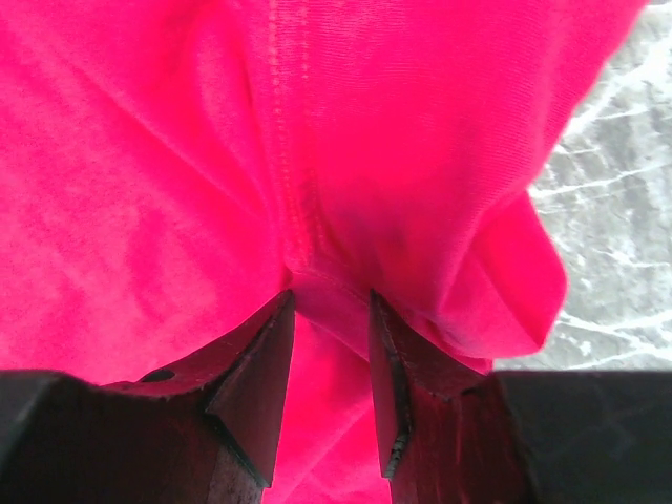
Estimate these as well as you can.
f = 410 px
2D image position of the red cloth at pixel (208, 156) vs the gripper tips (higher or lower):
higher
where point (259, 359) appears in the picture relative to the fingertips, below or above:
below
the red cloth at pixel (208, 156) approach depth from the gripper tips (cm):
2.0
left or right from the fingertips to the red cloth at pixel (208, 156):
left
